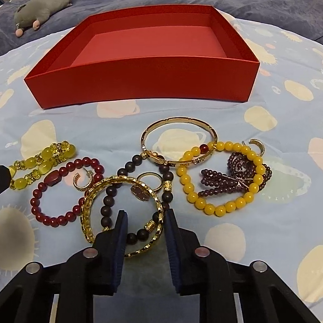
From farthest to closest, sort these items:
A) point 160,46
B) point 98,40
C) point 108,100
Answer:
point 98,40 → point 160,46 → point 108,100

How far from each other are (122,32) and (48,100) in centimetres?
22.2

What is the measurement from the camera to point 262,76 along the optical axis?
0.205 meters

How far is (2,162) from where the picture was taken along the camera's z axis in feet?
0.530

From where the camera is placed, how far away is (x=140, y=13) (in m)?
0.283

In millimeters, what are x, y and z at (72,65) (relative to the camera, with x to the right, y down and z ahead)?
(-134, -152, 249)

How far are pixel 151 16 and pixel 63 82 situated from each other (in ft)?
0.809

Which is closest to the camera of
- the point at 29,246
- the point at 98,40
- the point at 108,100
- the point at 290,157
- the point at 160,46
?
the point at 29,246

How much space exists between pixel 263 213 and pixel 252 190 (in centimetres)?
2.1

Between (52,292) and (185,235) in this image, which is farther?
(185,235)

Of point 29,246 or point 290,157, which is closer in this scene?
point 29,246

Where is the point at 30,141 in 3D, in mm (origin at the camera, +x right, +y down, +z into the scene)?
(-140, -23, 171)

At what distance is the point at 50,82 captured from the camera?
6.45 inches

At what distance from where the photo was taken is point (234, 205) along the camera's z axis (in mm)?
120

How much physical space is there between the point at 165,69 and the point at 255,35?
11.49 inches

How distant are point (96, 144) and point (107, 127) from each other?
0.067ft

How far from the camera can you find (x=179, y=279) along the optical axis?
66 mm

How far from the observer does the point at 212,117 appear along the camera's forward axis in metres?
0.171

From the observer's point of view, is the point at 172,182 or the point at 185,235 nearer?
the point at 185,235

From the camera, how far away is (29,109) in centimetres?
20.3

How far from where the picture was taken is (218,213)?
0.121m

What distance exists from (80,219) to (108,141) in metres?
0.072

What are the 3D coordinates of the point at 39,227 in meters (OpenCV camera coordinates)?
(-0.096, 0.052, 0.123)
